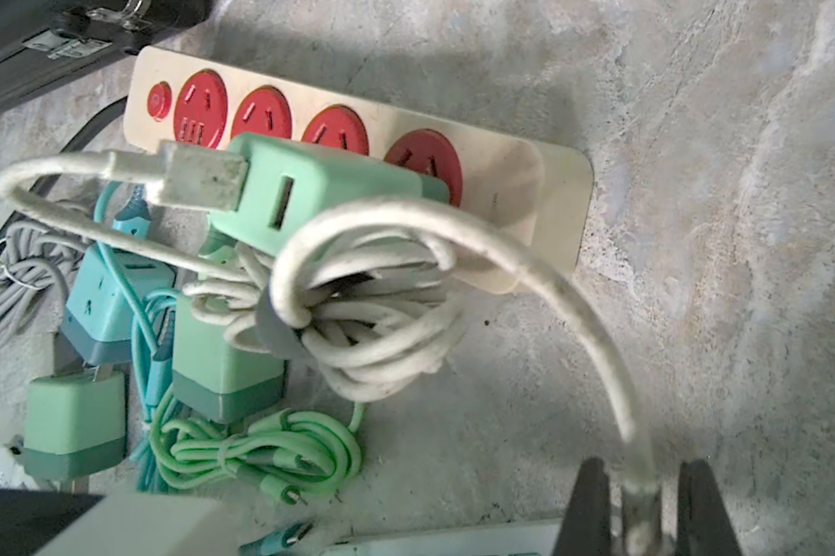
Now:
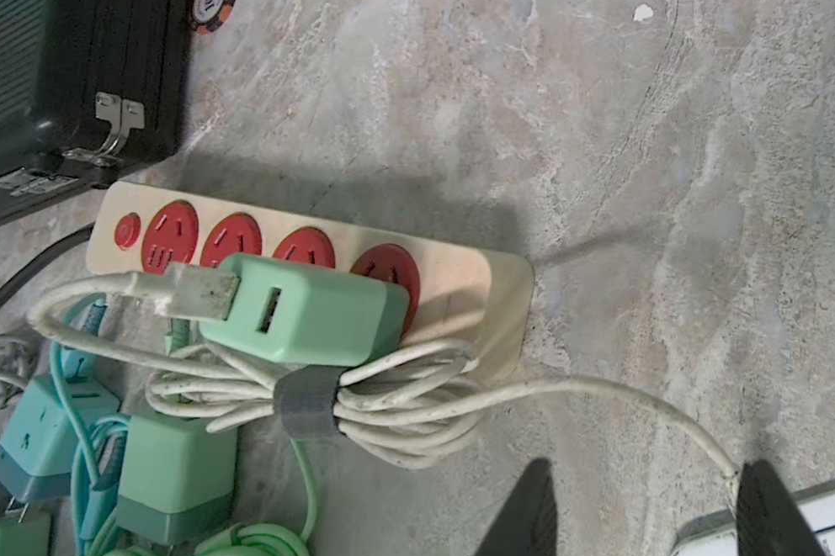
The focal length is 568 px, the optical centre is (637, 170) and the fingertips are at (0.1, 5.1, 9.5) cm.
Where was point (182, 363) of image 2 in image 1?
[192, 259]
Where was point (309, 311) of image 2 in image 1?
[325, 206]
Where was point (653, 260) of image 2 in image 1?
[739, 165]
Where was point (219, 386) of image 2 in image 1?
[226, 289]
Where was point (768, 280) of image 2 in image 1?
out of view
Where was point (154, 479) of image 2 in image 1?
[203, 358]
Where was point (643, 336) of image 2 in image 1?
[723, 254]
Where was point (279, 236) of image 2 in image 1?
[309, 115]
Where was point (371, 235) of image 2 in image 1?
[407, 119]
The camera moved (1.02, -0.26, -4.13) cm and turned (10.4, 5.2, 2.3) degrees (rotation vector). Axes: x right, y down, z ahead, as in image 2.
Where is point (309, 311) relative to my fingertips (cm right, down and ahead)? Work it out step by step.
In image 1: (325, 206)
Lens distortion: small
Corrected for the turn = (325, 206) rotated by (-10.4, -5.2, -2.3) degrees = (247, 332)
Shift in x = 247 - 309 = -62 px
Pixels from centre = 247 - 637 = -390 px
Depth = (focal length * move right - pixels from centre * move ahead) / shift = (568 * 1.02 - (-390) * (-4.13)) / (-62) = (579.36 - 1610.7) / (-62) = -1031.34 / (-62) = 16.6 cm
Right of the camera ~ -9.7 cm
Down from the camera ~ 3.9 cm
From the fingertips = (right, down, depth) - fingertips = (-9.7, 3.9, 16.6) - (0.1, 5.1, 9.5) = (-9.8, -1.2, 7.1) cm
If I closed now, would that point be between the fingertips? no
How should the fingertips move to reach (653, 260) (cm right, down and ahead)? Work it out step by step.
In image 1: (739, 165)
Lens distortion: small
Corrected for the turn = (739, 165) rotated by (-10.4, -5.2, -2.3) degrees = (689, 265)
Shift in x = 689 - 653 = 36 px
Pixels from centre = 689 - 637 = 52 px
Depth = (focal length * move right - pixels from centre * move ahead) / shift = (568 * 1.02 - 52 * (-4.13)) / 36 = (579.36 - (-214.76)) / 36 = 794.12 / 36 = 22.1 cm
Right of the camera ~ 0.6 cm
Down from the camera ~ 3.3 cm
From the fingertips = (right, down, depth) - fingertips = (0.6, 3.3, 22.1) - (0.1, 5.1, 9.5) = (0.5, -1.8, 12.6) cm
If I closed now, would that point be between the fingertips? no
